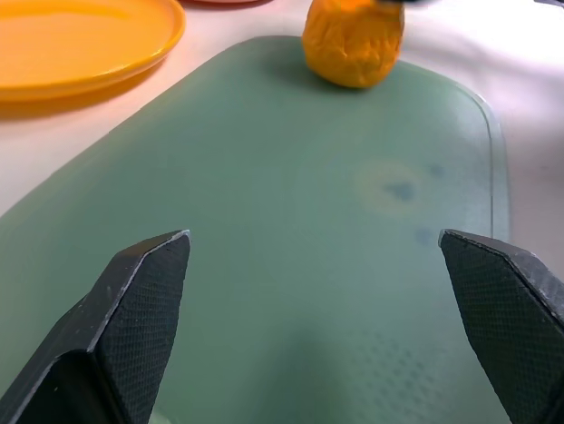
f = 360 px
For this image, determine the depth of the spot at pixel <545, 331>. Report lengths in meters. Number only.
0.061
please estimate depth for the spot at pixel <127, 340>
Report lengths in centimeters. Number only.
6.4
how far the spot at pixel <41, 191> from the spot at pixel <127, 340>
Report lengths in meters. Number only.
0.138
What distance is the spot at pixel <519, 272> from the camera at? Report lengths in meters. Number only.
0.068
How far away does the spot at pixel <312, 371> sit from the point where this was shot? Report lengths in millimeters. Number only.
120
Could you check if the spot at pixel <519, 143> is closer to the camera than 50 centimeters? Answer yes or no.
yes
